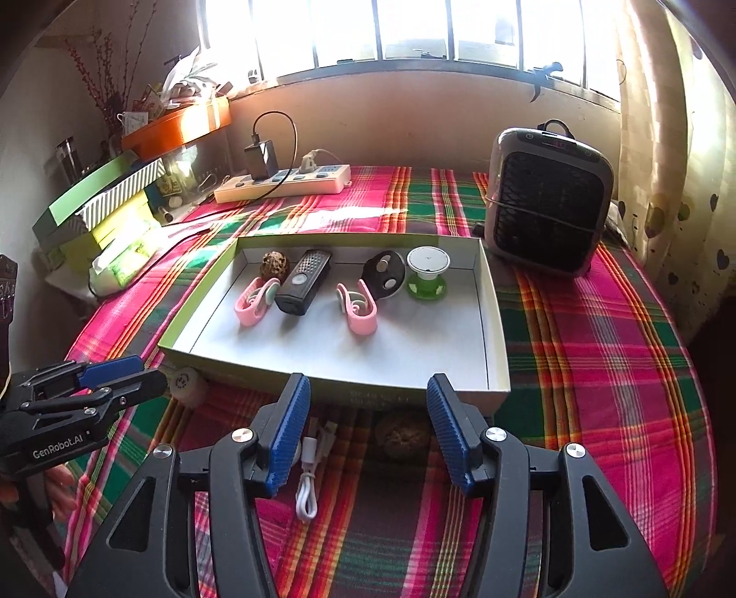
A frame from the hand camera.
Question: Tell me the distance from the camera to the spot at pixel (230, 194). In centimeters, please.
Answer: approx. 44.7 centimetres

Question: In terms of distance from the camera, by what margin does the spot at pixel (410, 406) exceed the spot at pixel (477, 431), in centimeters?
Answer: approx. 7.4 centimetres

Question: From the camera, how far is the spot at pixel (412, 414), in centimeters?
Answer: approx. 14.6 centimetres

Question: Estimate the distance from the camera to the spot at pixel (382, 392). In centimeters, please.
Answer: approx. 14.6 centimetres

Question: How much distance separates the camera from the spot at pixel (478, 210), in centimeters?
Answer: approx. 34.4 centimetres

Question: How far is the spot at pixel (412, 488) from where the picture was taken, in centimeters?
Answer: approx. 13.3 centimetres

Question: How far is it from the spot at pixel (477, 431) over to the spot at pixel (478, 210), in centimeters?
Answer: approx. 33.6 centimetres

